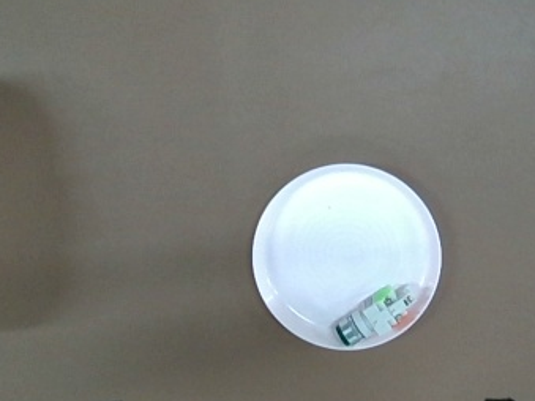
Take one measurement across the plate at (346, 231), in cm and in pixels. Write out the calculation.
Actual size ≈ 18.6 cm
Opposite edges: (253, 257), (441, 257)
Size in the image = 441 − 253 = 188 px
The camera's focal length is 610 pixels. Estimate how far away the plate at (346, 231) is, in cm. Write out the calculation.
Depth = focal length × actual size ÷ size in the image = 610 × 18.6 ÷ 188 = 60.4 cm
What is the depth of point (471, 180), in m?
0.607
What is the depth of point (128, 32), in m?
0.602
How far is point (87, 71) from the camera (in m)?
0.607
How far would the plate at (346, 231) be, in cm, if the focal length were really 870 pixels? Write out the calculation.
Depth = focal length × actual size ÷ size in the image = 870 × 18.6 ÷ 188 = 86.1 cm
